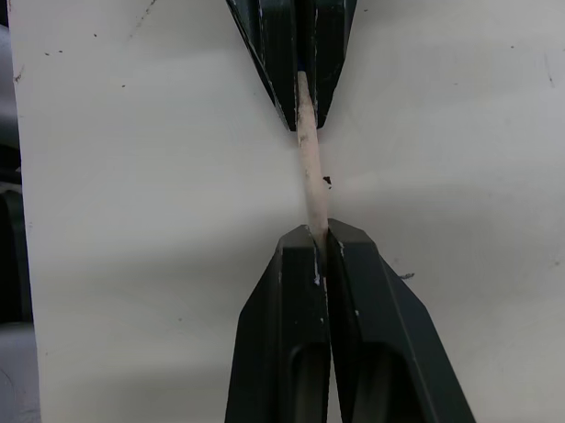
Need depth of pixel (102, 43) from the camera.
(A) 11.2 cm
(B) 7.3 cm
(A)
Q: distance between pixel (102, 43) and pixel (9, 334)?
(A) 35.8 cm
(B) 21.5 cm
(B)
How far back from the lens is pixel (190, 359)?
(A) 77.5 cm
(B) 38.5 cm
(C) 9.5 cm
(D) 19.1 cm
(C)
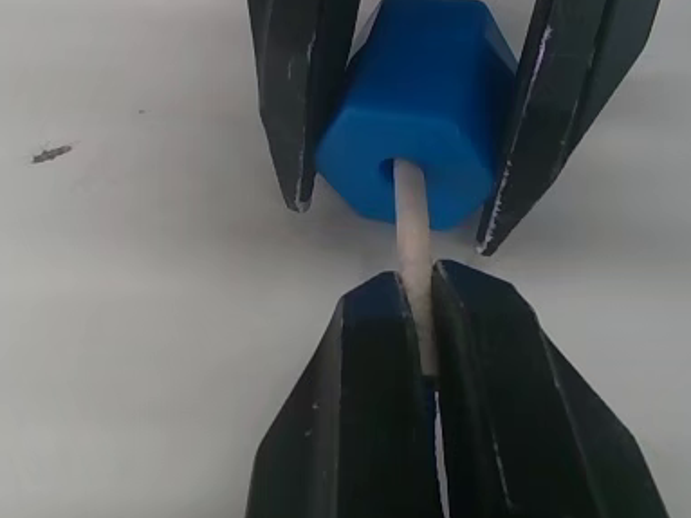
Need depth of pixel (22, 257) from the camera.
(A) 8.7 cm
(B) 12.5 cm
(B)
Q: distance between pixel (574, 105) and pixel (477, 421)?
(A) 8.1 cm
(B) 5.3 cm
(B)
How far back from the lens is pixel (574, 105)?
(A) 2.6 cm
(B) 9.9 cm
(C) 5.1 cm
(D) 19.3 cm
(B)
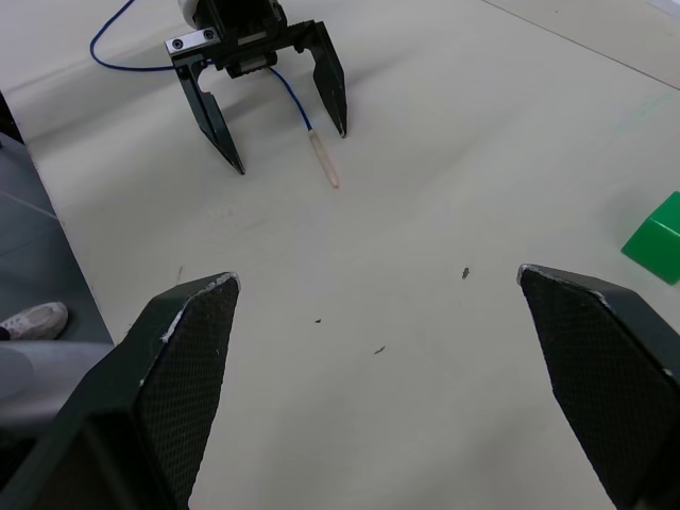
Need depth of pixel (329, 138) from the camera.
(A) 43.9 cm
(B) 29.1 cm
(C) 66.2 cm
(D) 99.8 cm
(B)
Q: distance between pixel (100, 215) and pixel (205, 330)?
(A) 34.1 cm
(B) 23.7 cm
(B)
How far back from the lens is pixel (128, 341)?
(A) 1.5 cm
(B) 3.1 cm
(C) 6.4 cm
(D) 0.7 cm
(C)
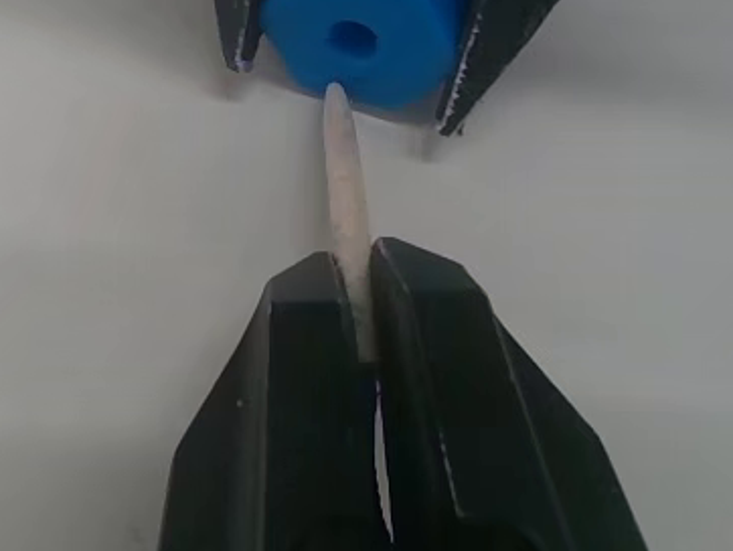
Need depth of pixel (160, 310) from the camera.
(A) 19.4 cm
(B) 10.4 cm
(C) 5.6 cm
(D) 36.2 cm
(B)
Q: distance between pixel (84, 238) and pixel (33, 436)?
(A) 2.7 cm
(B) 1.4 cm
(A)
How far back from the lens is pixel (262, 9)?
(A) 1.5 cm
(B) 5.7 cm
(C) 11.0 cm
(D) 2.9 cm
(C)
